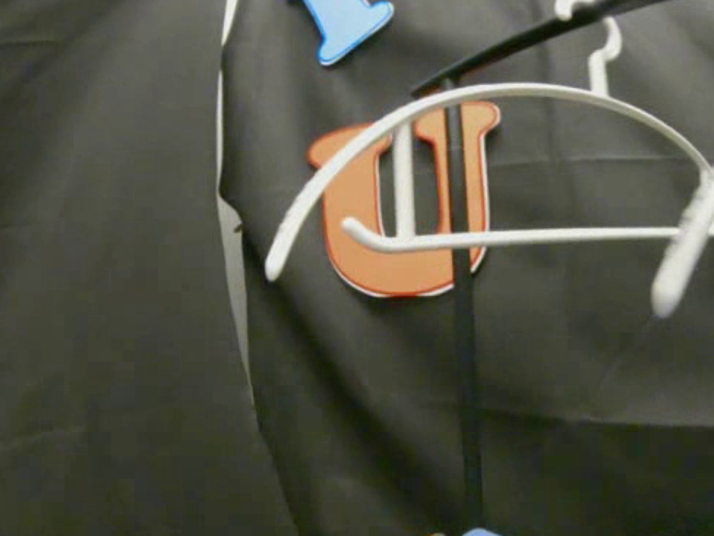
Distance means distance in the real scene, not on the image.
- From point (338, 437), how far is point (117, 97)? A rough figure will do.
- 0.76 metres
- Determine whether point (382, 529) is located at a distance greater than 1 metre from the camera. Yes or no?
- no
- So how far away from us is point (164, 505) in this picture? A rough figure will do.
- 0.64 metres
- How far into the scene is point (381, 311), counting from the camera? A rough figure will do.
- 0.67 metres
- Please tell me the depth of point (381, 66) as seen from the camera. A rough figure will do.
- 0.67 metres
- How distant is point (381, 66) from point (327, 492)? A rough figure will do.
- 0.81 metres
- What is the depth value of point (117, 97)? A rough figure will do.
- 0.68 metres
